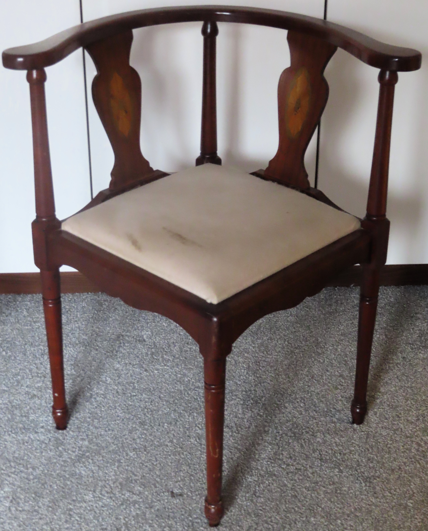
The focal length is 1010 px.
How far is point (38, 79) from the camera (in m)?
1.605
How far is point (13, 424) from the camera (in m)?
1.892
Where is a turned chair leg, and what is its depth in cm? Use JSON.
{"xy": [213, 437], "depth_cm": 160.6}
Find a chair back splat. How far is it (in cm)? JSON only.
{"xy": [119, 106], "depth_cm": 181.4}
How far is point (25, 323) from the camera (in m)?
2.195
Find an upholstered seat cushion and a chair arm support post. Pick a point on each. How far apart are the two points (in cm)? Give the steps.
Upholstered seat cushion: pixel (211, 228), depth: about 164.8 cm
Chair arm support post: pixel (41, 171), depth: about 167.6 cm
Offset in the image plane: about 29.8 cm
Depth offset = 167.6 - 164.8 = 2.8 cm
Total distance = sqrt(offset in the image plane^2 + depth offset^2) = sqrt(29.8^2 + 2.8^2) = 29.9 cm
